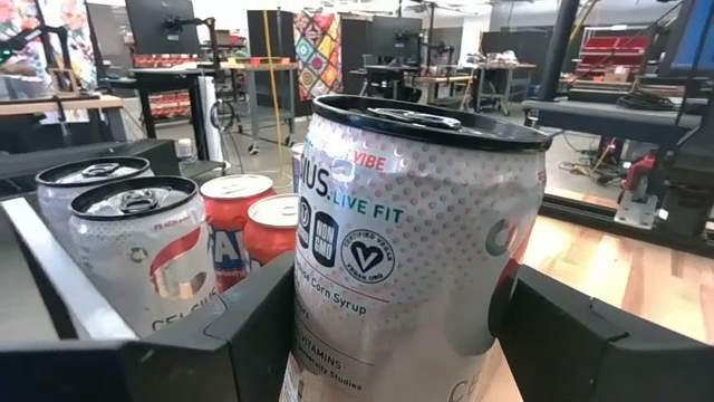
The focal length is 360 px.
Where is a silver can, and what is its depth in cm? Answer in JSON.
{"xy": [413, 246], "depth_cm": 6.5}
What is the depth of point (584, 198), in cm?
70.6
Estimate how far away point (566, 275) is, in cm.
47.4
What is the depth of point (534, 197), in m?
0.070
